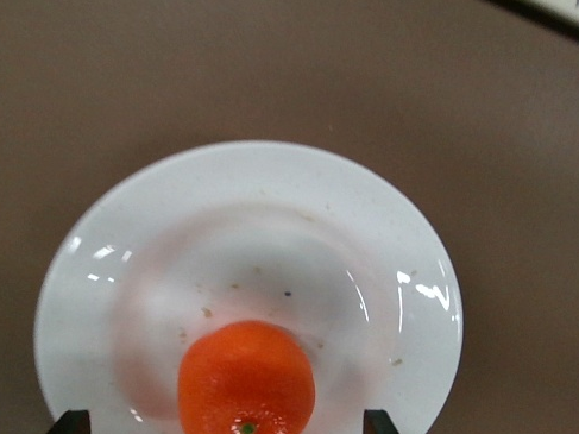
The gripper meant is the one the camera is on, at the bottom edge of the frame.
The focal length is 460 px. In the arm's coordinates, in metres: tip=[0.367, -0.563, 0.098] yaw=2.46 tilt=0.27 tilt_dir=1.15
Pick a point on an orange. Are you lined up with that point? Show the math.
Orange: pixel (246, 379)
Spot straight below the gripper: (225, 292)
Offset right in the image ≈ 0.008 m
Offset up in the image ≈ -0.021 m
Image right, in the arm's axes = (cos(yaw), sin(yaw)) = (cos(2.46), sin(2.46)) = (-0.777, 0.630)
Image up, in the arm's axes = (-sin(yaw), cos(yaw)) = (-0.630, -0.777)
Move = offset right × image right + offset up × image up = 0.008 × (-0.777, 0.630) + (-0.021) × (-0.630, -0.777) = (0.007, 0.021) m
Target = tip + move = (0.367, -0.563) + (0.007, 0.021) = (0.374, -0.542) m
Length of the move = √(0.007² + 0.021²) = 0.022 m
Lined up (within 0.02 m)? 0.022 ≥ 0.02, so no
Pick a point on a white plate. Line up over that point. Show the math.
White plate: pixel (283, 234)
Spot straight below the gripper: (225, 292)
Offset right in the image ≈ 0.033 m
Offset up in the image ≈ 0.033 m
Image right, in the arm's axes = (cos(yaw), sin(yaw)) = (cos(2.46), sin(2.46)) = (-0.777, 0.630)
Image up, in the arm's axes = (-sin(yaw), cos(yaw)) = (-0.630, -0.777)
Move = offset right × image right + offset up × image up = 0.033 × (-0.777, 0.630) + 0.033 × (-0.630, -0.777) = (-0.046, -0.005) m
Target = tip + move = (0.367, -0.563) + (-0.046, -0.005) = (0.321, -0.568) m
Length of the move = √((-0.046)² + (-0.005)²) = 0.046 m
Already lined up (within 0.02 m)? 0.046 ≥ 0.02, so no
